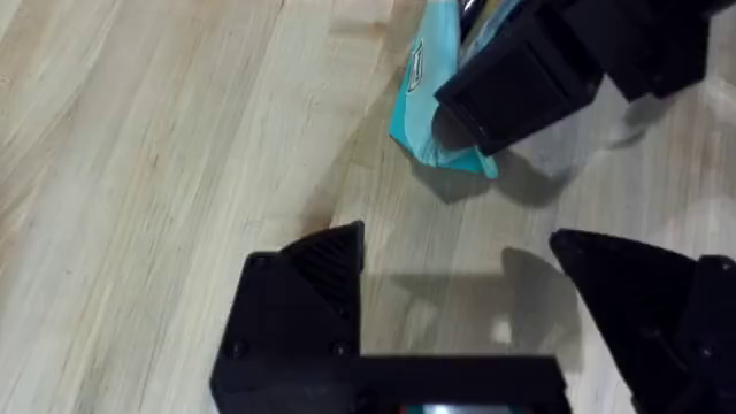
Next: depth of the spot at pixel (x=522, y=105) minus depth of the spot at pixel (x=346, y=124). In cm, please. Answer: -14.3 centimeters
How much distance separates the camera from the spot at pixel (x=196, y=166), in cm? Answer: 32.3 centimeters
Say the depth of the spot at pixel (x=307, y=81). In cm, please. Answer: 33.4 centimeters
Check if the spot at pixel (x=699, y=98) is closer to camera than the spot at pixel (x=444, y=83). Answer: No
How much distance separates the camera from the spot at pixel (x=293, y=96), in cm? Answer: 33.2 centimeters
